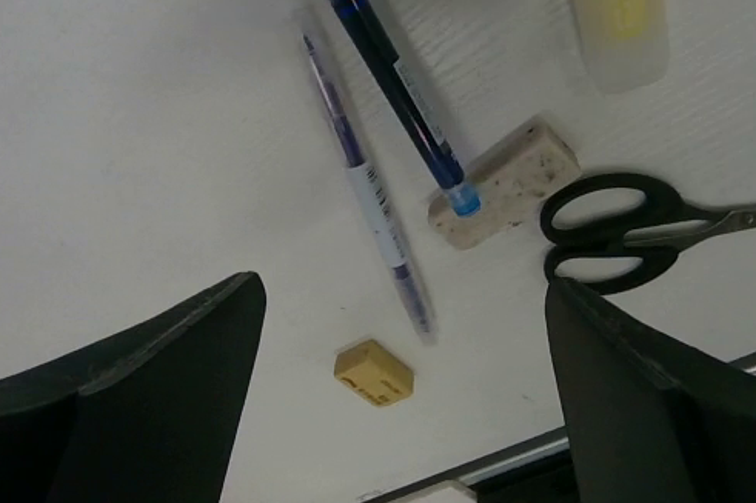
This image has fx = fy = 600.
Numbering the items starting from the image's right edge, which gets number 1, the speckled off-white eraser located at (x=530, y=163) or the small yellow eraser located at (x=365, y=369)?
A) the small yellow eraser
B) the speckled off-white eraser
B

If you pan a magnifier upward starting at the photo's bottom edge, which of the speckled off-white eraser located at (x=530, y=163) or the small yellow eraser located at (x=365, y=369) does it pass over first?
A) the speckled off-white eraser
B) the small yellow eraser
B

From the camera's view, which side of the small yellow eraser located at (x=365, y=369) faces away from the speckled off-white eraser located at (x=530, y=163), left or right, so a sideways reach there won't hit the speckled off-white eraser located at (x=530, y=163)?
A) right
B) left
B

